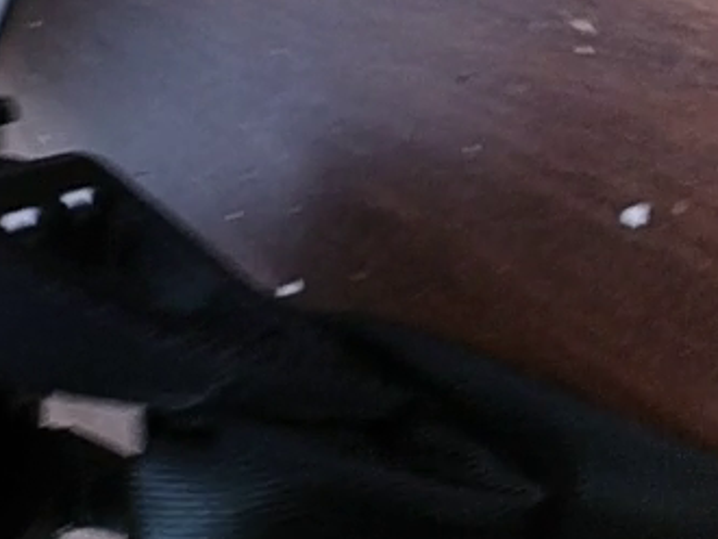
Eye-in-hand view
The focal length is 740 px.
**Has point <310, 394> got more than 20 cm of space between it and the camera? True or false?**
false

**Find how much deeper point <40, 216> is than point <38, 290> in this image. Round it.**
Approximately 3 cm.

**Find the distance between point <366, 214> and the camera. Round it.**
Approximately 13 cm.

**What's the range from the camera to point <257, 79>? Round it.**
About 15 cm from the camera.

